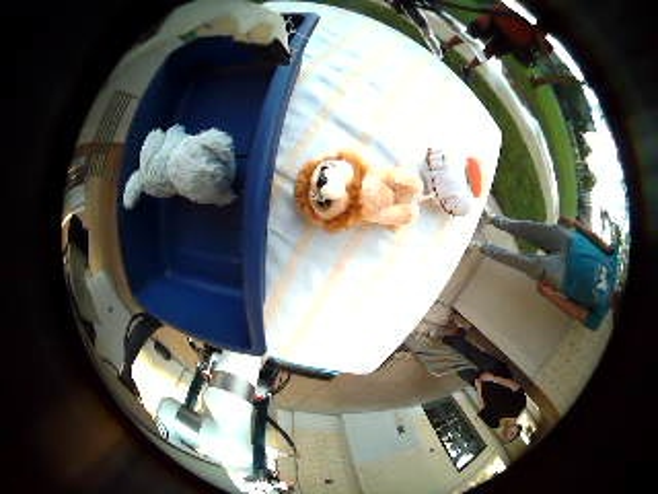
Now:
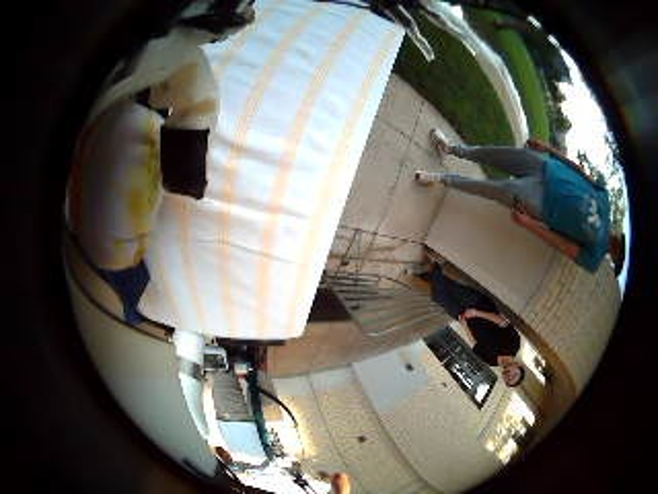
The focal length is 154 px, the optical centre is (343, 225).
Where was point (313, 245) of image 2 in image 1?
[429, 296]
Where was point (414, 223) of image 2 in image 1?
[448, 286]
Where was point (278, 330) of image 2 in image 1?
[359, 365]
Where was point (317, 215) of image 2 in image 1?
[441, 274]
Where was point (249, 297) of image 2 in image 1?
[362, 333]
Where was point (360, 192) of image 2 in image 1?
hidden
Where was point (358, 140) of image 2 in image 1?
[473, 227]
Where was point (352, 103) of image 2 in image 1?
[476, 202]
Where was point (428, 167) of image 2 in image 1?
hidden
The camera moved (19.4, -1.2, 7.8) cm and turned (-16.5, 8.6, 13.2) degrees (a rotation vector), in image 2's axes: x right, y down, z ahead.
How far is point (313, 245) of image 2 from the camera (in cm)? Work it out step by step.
Same point in image 1: (429, 296)
Lens distortion: too large to triangulate
Depth by eye ≈ 23.8 cm
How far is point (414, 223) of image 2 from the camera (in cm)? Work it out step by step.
Same point in image 1: (448, 286)
Lens distortion: too large to triangulate
Depth by eye ≈ 137.8 cm
